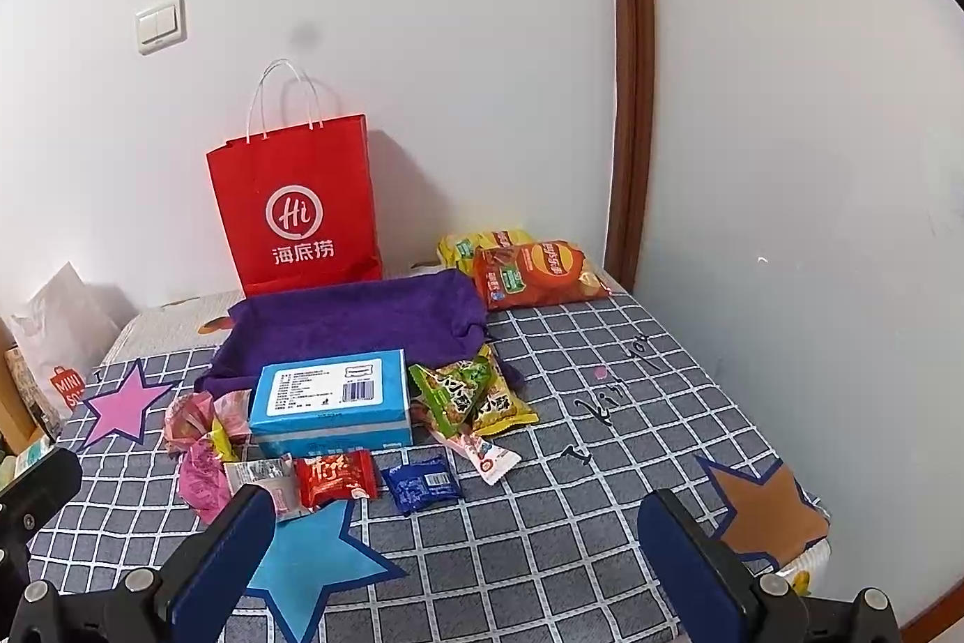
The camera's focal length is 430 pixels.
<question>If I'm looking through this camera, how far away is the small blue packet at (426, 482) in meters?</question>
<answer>0.367 m</answer>
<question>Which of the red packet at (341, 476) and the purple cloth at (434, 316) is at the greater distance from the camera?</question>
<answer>the purple cloth</answer>
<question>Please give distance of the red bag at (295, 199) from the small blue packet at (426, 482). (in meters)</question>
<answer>0.428 m</answer>
